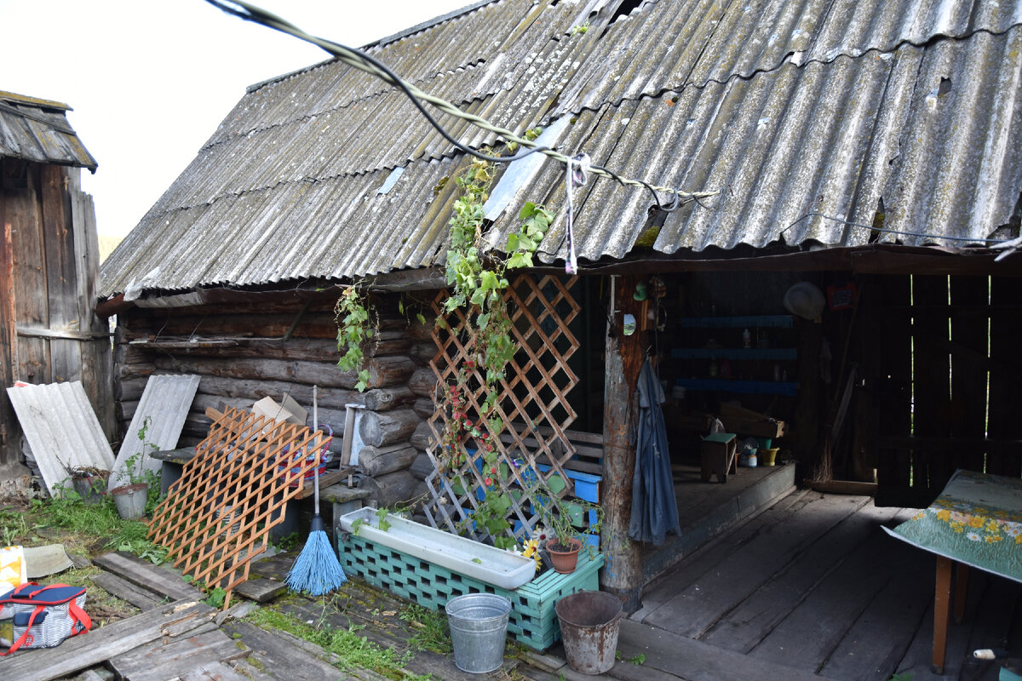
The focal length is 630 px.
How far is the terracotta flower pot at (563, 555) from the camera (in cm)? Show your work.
Edges: (572, 537), (572, 572)
Physical span ~ 22.4 cm
Apparent span = 572 - 537 = 35 px
Distance from the camera = focal length * physical span / apparent span = 630 * 22.4 / 35 = 403.2 cm
